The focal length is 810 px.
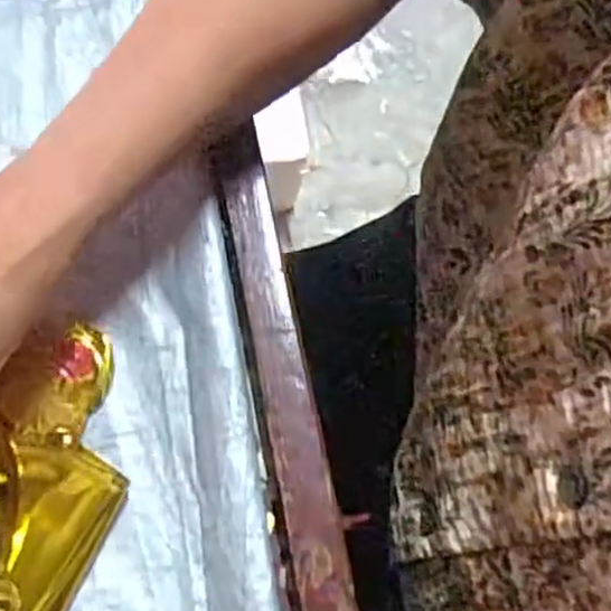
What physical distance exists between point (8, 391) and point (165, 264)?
8.3 cm

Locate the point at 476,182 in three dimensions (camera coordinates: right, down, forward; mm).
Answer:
(72, -53, 349)

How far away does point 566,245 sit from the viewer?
0.262 meters

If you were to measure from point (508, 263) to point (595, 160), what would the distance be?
1.99 inches

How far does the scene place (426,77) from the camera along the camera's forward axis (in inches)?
46.17

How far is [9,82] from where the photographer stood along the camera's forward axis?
36.3 cm

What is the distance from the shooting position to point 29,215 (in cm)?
26.4

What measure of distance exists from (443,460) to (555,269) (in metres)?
0.105

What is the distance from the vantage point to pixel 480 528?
1.059 ft

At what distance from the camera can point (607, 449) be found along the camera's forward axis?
25.5cm

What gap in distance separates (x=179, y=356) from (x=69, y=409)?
0.050 metres

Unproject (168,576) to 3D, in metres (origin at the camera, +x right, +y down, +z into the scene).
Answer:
(-0.054, 0.103, 0.318)

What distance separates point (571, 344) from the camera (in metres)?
0.271

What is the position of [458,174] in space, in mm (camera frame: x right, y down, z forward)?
(66, -58, 356)

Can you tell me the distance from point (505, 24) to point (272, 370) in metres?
0.160

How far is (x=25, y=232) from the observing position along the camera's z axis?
262 millimetres

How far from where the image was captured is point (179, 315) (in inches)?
13.34

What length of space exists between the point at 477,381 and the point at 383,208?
892mm
